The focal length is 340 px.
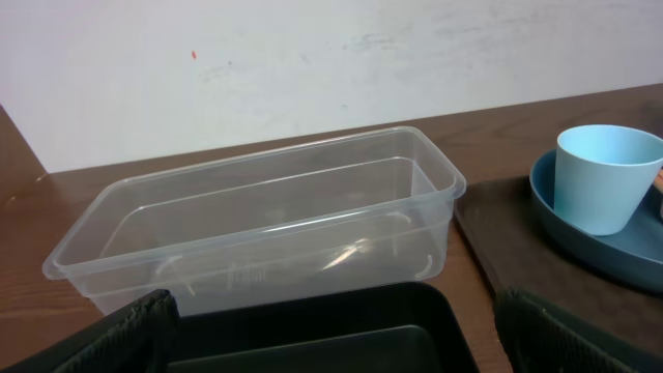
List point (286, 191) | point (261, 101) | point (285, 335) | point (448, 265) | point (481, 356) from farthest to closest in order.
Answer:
point (261, 101), point (286, 191), point (448, 265), point (285, 335), point (481, 356)

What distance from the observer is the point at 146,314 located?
8.1 cm

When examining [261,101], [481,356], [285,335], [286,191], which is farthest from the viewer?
[261,101]

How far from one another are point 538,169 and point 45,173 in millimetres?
810

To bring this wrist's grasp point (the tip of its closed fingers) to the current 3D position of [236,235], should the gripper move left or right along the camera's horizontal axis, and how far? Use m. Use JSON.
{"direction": "left", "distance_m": 0.070}

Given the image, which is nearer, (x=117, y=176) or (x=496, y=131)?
(x=496, y=131)

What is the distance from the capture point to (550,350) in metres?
0.073

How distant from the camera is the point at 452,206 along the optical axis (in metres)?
0.265

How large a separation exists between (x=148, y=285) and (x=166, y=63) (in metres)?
0.418

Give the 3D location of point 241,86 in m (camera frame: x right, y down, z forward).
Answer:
(-0.155, -0.170, 0.566)

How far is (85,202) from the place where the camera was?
521 mm

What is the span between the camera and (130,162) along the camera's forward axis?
62.9cm

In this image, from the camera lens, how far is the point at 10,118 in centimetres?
57.4

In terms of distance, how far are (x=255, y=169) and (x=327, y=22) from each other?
30.4 cm

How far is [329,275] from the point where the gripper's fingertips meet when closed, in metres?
0.193

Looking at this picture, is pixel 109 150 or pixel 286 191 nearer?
pixel 286 191

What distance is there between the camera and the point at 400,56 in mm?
552

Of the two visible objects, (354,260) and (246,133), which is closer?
(354,260)

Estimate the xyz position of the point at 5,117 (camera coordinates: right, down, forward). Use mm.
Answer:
(-558, -118, 567)

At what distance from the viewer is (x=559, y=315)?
0.239 ft

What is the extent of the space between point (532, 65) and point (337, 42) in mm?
338

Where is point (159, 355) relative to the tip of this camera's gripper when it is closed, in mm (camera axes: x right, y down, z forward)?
(-44, 10, -9)

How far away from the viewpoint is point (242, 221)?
14.45 inches

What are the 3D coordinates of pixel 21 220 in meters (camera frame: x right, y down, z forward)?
(-0.472, 0.050, 0.502)

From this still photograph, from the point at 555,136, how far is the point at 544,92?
148 millimetres

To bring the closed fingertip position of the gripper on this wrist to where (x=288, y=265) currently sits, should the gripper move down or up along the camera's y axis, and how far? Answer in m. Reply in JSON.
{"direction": "down", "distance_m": 0.029}

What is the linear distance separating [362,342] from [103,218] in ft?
0.804
